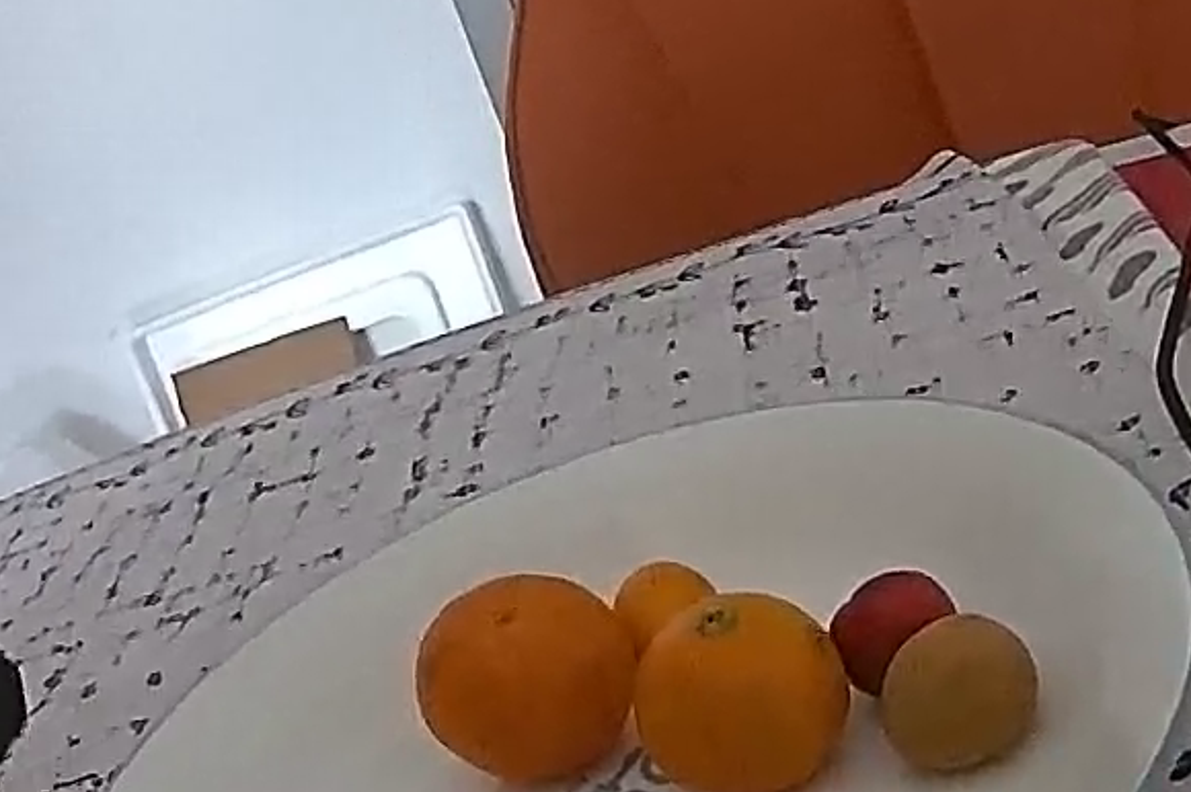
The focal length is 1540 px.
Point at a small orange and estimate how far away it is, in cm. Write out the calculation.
Pixel: (744, 698)
Edges: (635, 698), (849, 698)
Span in pixels = 849 - 635 = 214 px
Real span ~ 3.7 cm
Depth = focal length * real span / span in pixels = 1540 * 3.7 / 214 = 26.6 cm
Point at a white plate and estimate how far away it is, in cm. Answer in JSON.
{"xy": [300, 754], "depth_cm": 30.7}
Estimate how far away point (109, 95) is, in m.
1.721
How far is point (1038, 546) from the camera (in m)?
0.272
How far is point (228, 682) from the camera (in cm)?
31.5
